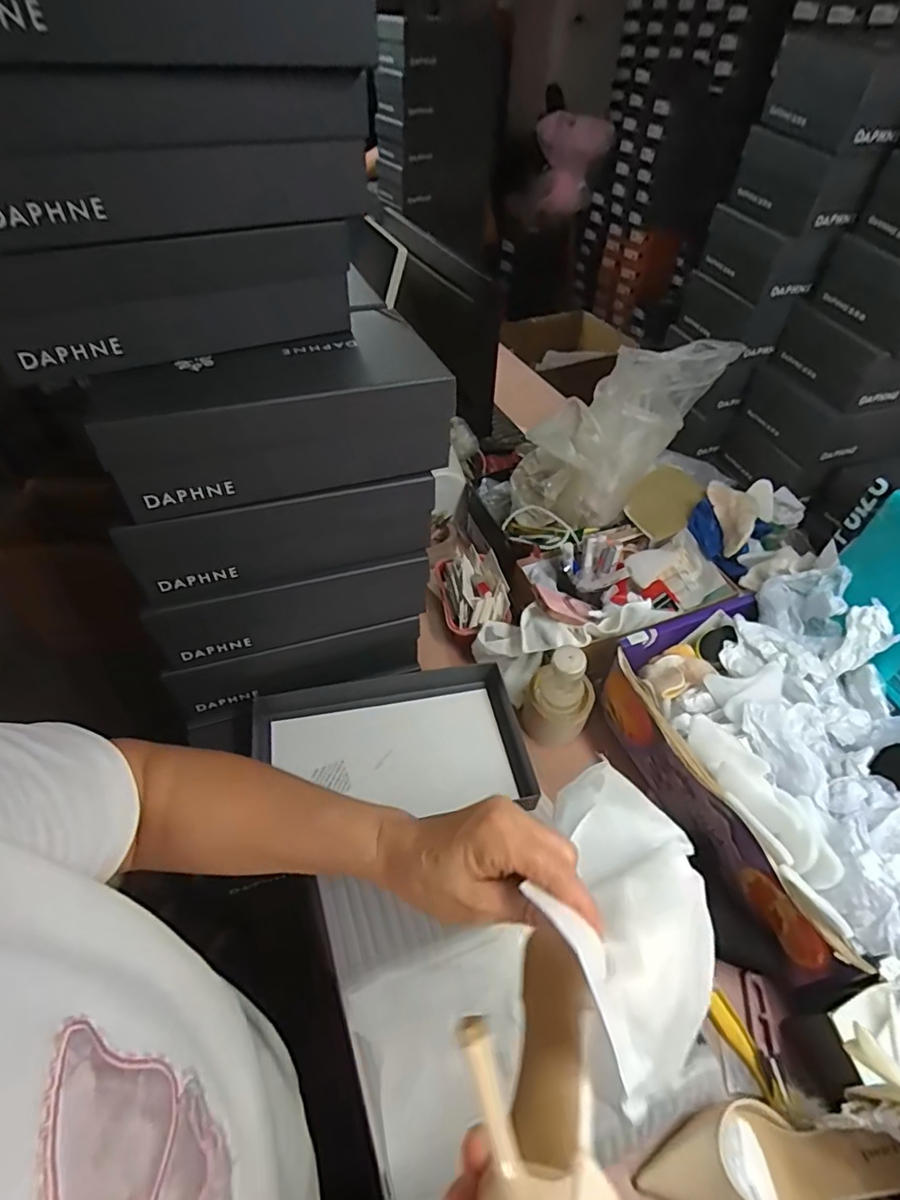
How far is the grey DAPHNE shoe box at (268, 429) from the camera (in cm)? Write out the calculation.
Opposite edges: (96, 451), (454, 380)
Real size ≈ 34.9 cm
Size in the image = √((454 − 96)² + (451 − 380)²) = 365 px
Focal length ≈ 560 px
Distance from the camera = focal length × real size / size in the image = 560 × 34.9 / 365 = 53.5 cm
